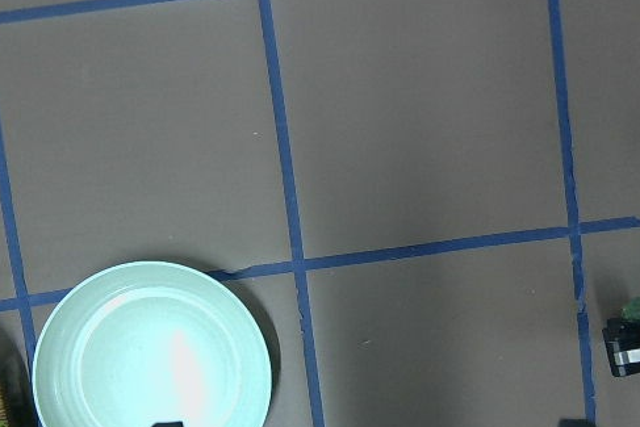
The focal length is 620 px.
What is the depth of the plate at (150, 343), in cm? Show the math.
Physical span ≈ 19.3 cm
Edges: (33, 373), (269, 377)
Span in pixels = √((269 - 33)² + (377 - 373)²) = 236 px
Distance from the camera = focal length · physical span / span in pixels = 620 · 19.3 / 236 = 50.7 cm
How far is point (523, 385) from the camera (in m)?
0.54
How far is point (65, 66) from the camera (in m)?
0.51
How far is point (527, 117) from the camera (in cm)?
51.6
